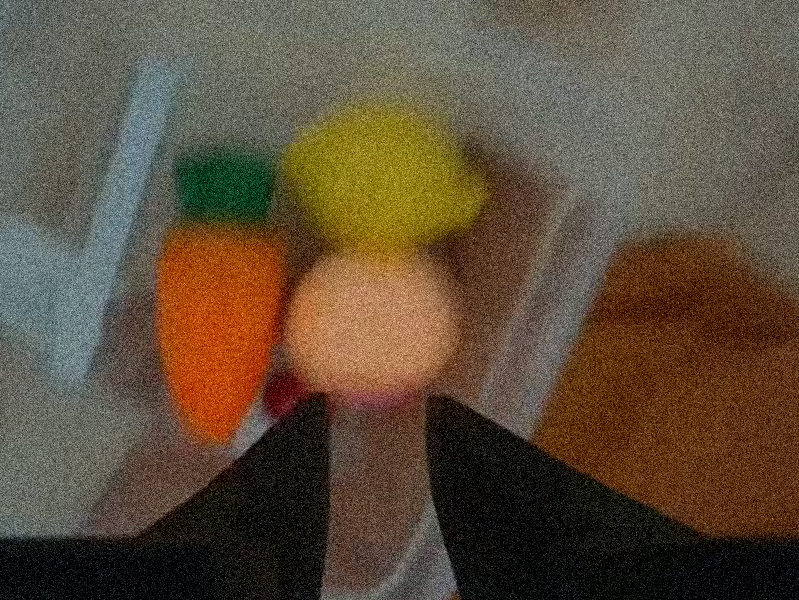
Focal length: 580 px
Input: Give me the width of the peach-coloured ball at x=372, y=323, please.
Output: 2.1in.
